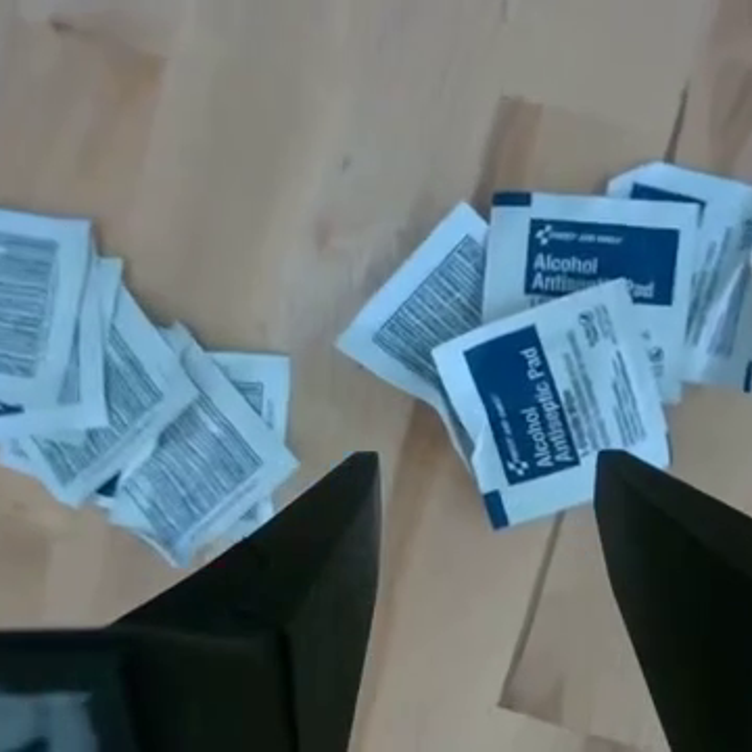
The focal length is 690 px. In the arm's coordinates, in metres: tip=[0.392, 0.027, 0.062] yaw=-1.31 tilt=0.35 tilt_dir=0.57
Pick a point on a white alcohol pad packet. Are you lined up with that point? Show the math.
White alcohol pad packet: pixel (548, 374)
Where the gripper would land: (508, 442)
Error right in the image ~ 0.010 m
Error up in the image ~ 0.017 m
Image right, in the arm's axes = (cos(yaw), sin(yaw)) = (cos(-1.31), sin(-1.31)) = (0.258, -0.966)
Image up, in the arm's axes = (-sin(yaw), cos(yaw)) = (0.966, 0.258)
Move = error right * image right + error up * image up = 0.010 * (0.258, -0.966) + 0.017 * (0.966, 0.258) = (0.019, -0.005) m
Target = tip + move = (0.392, 0.027) + (0.019, -0.005) = (0.411, 0.022) m
Distance to move = sqrt(0.019**2 + (-0.005)**2) = 0.01965 m
Lined up (within 0.02 m)? 0.01965 < 0.02, so yes
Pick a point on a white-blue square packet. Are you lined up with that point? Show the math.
White-blue square packet: pixel (742, 209)
Where the gripper would land: (508, 442)
Error right in the image ~ 0.057 m
Error up in the image ~ 0.058 m
Image right, in the arm's axes = (cos(yaw), sin(yaw)) = (cos(-1.31), sin(-1.31)) = (0.258, -0.966)
Image up, in the arm's axes = (-sin(yaw), cos(yaw)) = (0.966, 0.258)
Move = error right * image right + error up * image up = 0.057 * (0.258, -0.966) + 0.058 * (0.966, 0.258) = (0.071, -0.040) m
Target = tip + move = (0.392, 0.027) + (0.071, -0.040) = (0.463, -0.013) m
Distance to move = sqrt(0.071**2 + (-0.040)**2) = 0.081 m
Lined up (within 0.02 m)? 0.081 >= 0.02, so no
